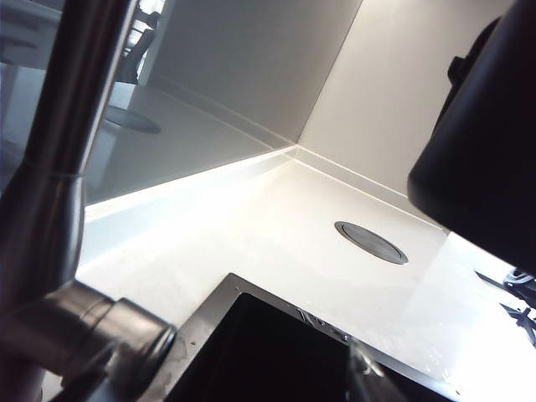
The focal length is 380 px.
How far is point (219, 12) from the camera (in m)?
0.419
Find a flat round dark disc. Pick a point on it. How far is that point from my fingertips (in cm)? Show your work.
Where the fingertips would meet: at (238, 354), depth: about 9.5 cm
Flat round dark disc: at (370, 241), depth: about 79.2 cm
Forward = object depth - fingertip depth = 79.2 - 9.5 = 69.7 cm
Right of the fingertips: about 20.8 cm
Down from the fingertips: about 4.5 cm
Distance = sqrt(forward^2 + right^2 + down^2) = sqrt(69.7^2 + 20.8^2 + 4.5^2) = 72.9 cm
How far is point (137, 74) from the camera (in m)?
0.332
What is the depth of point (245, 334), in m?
0.406
